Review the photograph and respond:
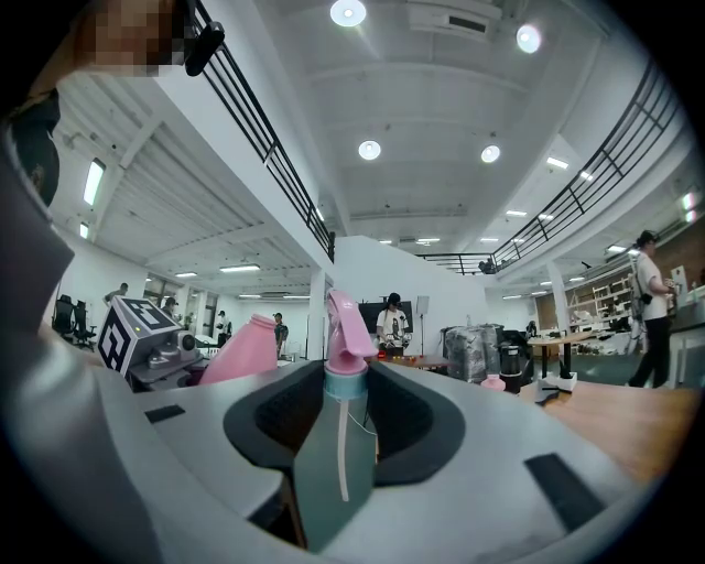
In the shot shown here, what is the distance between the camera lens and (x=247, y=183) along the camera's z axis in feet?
4.54

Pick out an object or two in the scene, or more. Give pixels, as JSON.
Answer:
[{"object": "teal collar", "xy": [344, 380]}, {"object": "bottle", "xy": [250, 347]}]

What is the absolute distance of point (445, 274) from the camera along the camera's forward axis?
11.334 ft

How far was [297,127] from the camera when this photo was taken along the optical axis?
2.75 m

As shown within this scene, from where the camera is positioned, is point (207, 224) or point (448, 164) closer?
point (207, 224)

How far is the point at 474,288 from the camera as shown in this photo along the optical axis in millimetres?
3271

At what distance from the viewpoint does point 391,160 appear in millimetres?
3697

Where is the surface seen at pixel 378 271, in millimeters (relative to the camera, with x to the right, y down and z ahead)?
(690, -179, 3814)

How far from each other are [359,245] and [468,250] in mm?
5426

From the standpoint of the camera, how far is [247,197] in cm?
150.9

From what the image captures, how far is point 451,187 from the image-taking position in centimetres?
421.2

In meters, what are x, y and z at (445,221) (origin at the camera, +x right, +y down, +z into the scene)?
(3.643, -2.155, 5.557)

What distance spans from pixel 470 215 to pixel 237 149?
22.148 feet

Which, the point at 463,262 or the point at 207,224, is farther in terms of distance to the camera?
the point at 463,262

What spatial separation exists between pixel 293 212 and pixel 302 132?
2266mm

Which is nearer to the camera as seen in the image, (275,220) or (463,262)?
(275,220)

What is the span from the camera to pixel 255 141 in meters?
1.60

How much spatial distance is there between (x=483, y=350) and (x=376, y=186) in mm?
4725
